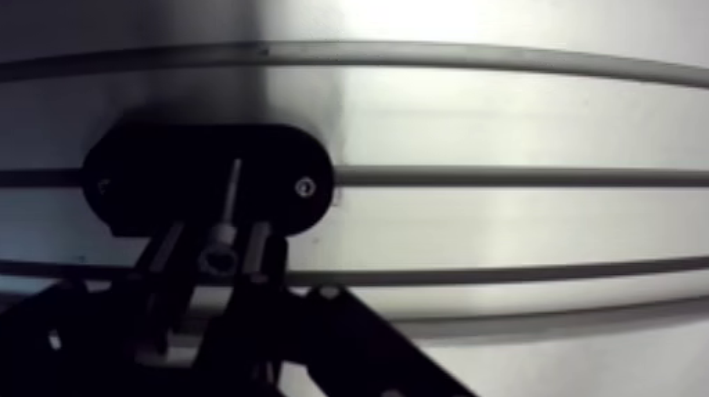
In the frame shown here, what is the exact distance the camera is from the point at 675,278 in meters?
0.250

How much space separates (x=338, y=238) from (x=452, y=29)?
3.86 inches

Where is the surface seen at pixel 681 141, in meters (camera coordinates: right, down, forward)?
(0.154, -0.026, 0.214)

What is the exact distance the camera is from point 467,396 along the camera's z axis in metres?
0.096

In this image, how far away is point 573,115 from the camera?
0.677 feet

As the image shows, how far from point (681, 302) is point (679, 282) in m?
0.014

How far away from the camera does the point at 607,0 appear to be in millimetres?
185

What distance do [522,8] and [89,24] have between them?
0.167 meters

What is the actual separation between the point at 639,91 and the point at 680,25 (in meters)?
0.037

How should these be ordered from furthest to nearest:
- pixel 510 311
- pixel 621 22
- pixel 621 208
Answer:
pixel 510 311 → pixel 621 208 → pixel 621 22

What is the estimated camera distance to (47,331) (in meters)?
0.111

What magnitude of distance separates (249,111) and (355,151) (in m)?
0.044

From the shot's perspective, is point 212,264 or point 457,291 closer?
point 212,264

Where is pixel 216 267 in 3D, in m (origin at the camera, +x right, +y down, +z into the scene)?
(-0.045, 0.023, 0.168)

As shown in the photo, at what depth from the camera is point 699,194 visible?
227mm

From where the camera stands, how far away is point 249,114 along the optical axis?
200 millimetres

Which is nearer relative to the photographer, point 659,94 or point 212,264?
point 212,264

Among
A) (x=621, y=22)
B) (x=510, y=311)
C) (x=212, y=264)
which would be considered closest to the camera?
(x=212, y=264)

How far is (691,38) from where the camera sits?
0.629 feet

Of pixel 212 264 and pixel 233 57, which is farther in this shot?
pixel 233 57

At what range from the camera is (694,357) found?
262 millimetres

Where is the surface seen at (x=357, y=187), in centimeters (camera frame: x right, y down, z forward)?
(0.1, -0.4, 21.6)
